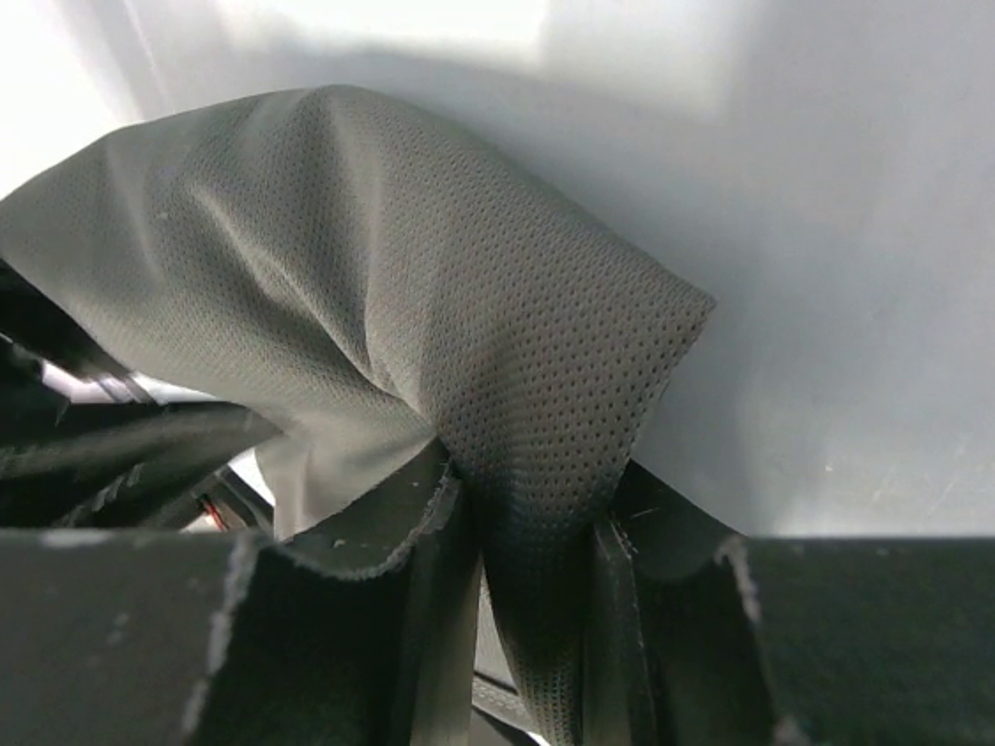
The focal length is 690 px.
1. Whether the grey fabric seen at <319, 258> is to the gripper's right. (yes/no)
no
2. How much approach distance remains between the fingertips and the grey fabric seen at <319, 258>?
about 1.2 centimetres
